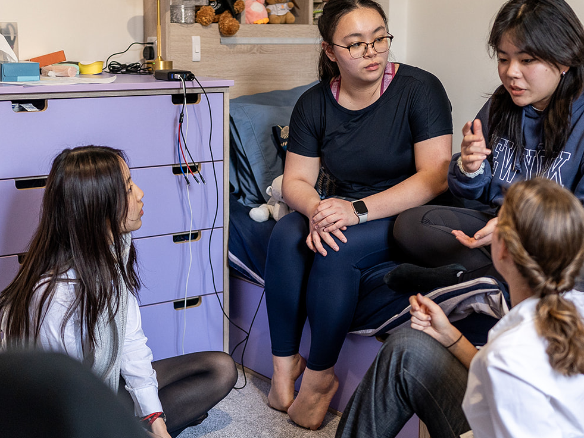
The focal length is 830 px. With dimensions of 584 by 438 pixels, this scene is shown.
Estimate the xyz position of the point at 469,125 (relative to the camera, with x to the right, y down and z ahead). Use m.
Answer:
(0.39, -0.21, 1.84)

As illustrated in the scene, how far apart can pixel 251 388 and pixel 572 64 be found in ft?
4.14

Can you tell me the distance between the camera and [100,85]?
214cm

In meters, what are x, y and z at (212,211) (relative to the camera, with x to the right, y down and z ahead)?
(-0.23, -0.02, 2.40)

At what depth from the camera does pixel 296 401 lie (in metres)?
2.13

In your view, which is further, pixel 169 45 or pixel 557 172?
pixel 169 45

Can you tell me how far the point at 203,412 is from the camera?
6.67ft

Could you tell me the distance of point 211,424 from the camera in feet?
7.10

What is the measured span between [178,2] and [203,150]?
0.64m

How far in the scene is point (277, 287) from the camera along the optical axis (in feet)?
7.13

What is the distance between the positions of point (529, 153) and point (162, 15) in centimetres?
135

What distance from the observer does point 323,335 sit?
6.79 ft

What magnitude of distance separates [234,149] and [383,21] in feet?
2.25

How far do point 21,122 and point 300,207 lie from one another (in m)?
0.71

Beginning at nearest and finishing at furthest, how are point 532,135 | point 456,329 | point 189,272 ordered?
1. point 456,329
2. point 532,135
3. point 189,272

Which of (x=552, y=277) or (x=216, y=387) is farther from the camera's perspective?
(x=216, y=387)

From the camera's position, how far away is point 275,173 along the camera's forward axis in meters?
2.57

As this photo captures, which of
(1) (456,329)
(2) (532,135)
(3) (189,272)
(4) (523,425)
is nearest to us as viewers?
(4) (523,425)

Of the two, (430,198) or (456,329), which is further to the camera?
(430,198)

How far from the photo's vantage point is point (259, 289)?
7.99 ft

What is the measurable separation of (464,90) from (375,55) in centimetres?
83

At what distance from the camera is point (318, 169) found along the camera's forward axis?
7.60 ft

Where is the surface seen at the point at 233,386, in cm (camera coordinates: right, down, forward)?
(-14, 41, 206)
